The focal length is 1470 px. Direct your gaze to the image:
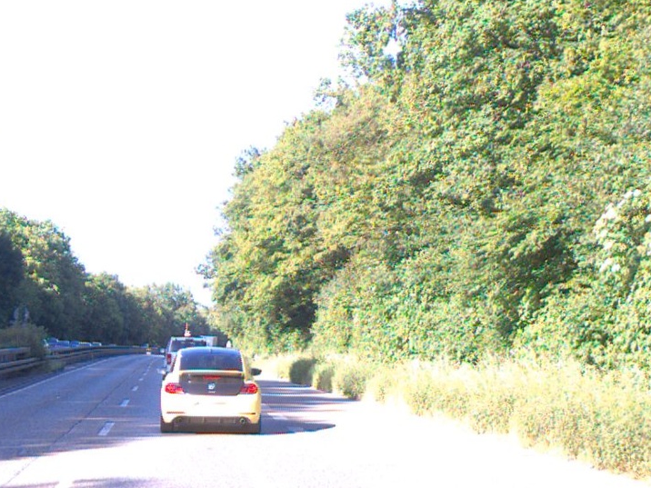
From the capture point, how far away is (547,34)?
1643 inches

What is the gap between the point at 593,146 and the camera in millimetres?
29568

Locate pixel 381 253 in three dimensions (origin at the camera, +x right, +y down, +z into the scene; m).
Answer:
(2.30, 0.43, 61.15)

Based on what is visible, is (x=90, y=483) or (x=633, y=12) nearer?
(x=90, y=483)

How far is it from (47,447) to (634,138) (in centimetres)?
1648

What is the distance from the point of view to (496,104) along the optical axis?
42.2m

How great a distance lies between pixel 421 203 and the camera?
51.6 meters

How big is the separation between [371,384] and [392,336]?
40.6 ft

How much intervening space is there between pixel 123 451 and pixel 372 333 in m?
47.5

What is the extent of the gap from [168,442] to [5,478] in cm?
687

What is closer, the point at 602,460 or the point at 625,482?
the point at 625,482

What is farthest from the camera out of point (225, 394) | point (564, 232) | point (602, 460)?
point (564, 232)

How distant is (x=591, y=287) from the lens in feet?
108

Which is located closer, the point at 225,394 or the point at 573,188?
the point at 225,394

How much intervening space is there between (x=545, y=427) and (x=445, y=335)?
913 inches

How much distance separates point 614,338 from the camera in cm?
2962

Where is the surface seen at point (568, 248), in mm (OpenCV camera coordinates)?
(5957, 120, 36656)

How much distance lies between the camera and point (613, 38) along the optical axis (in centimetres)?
3620

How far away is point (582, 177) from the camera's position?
2949 centimetres

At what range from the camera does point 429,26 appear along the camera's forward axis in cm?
4205

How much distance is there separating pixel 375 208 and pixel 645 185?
81.0 ft

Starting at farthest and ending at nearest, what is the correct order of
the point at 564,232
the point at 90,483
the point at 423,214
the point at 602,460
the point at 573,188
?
the point at 423,214, the point at 564,232, the point at 573,188, the point at 602,460, the point at 90,483

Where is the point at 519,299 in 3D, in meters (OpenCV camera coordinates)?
(5.01, 1.39, 38.55)
